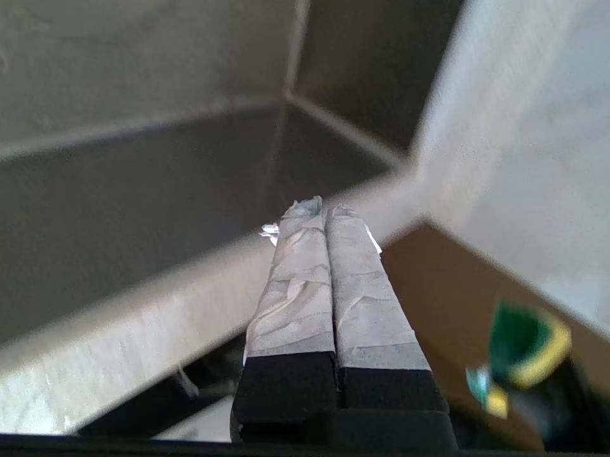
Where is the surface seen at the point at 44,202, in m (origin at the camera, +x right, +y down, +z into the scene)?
(-0.224, -0.023, 0.340)

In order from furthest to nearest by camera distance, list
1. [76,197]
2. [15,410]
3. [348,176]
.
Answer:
[348,176] > [76,197] > [15,410]

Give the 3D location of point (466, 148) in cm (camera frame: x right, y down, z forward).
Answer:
(21.8, -10.9, 57.7)

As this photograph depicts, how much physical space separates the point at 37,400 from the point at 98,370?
4.2cm

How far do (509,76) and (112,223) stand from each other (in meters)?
0.482

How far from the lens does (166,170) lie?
41.4cm

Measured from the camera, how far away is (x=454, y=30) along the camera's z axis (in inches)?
16.55

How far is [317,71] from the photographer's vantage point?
54.0 cm

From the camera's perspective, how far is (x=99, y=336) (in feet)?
0.890

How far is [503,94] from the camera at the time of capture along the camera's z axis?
529mm

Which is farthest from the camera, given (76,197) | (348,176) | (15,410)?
(348,176)

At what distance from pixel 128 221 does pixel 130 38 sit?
207 millimetres

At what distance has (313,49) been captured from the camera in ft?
1.749

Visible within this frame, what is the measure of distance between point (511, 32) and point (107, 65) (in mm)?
453

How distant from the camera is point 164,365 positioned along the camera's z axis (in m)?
0.337

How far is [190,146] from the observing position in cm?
45.7

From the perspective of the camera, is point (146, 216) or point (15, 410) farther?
point (146, 216)

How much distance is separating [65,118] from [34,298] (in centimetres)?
21.8

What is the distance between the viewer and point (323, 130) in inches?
21.39

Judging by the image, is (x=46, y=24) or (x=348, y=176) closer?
(x=46, y=24)

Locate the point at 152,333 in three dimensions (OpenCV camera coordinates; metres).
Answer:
(-0.119, 0.082, 0.313)

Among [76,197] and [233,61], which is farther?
[233,61]

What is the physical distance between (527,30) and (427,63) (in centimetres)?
14.3
